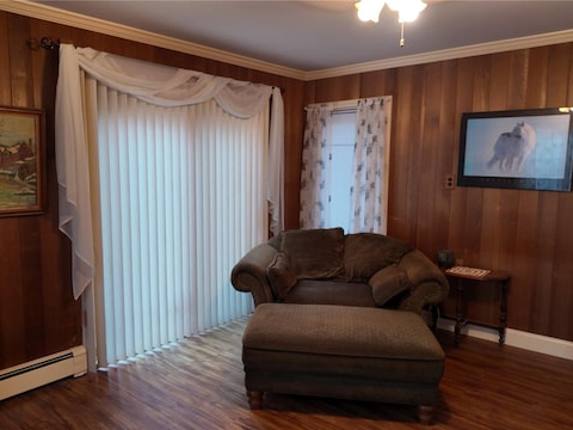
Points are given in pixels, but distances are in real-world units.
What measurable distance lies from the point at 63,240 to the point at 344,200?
2.68 metres

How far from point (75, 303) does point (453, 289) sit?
3.08 meters

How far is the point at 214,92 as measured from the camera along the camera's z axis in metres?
3.76

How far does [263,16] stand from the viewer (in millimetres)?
2944

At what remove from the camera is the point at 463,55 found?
12.7ft

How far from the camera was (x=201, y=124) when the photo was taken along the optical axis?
3773 mm

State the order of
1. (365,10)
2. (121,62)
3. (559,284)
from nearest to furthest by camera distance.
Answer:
(365,10), (121,62), (559,284)

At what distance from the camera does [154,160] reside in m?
3.42

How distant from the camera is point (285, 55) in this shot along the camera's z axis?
4.01 m

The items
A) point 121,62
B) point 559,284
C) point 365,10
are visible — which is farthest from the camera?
point 559,284

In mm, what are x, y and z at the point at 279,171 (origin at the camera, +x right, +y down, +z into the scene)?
(-70, -427, 4481)

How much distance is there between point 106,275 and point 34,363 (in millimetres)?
722

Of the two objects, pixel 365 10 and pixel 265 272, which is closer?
pixel 365 10

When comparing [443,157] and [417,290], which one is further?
[443,157]

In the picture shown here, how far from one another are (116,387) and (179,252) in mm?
1154

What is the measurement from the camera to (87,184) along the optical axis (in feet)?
9.34

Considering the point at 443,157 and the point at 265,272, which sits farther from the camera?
the point at 443,157

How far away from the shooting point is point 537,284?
3.73 metres

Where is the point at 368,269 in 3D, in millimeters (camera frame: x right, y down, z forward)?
(663, 445, 3805)

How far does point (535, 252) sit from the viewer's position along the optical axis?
372 centimetres

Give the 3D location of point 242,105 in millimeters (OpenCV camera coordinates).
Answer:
(-394, -977, 4067)

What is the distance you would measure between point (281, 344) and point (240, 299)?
5.97ft

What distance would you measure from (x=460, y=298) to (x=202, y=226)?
221 centimetres
